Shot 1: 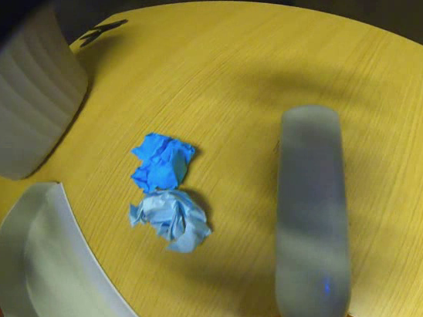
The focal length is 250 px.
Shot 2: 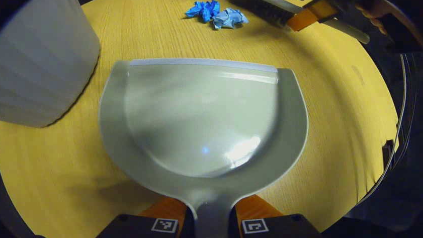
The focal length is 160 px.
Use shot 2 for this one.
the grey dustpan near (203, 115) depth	15.6 centimeters
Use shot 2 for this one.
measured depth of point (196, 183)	12.6 centimeters
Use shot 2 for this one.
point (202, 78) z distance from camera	16.1 centimeters
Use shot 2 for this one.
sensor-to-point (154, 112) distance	15.1 centimeters
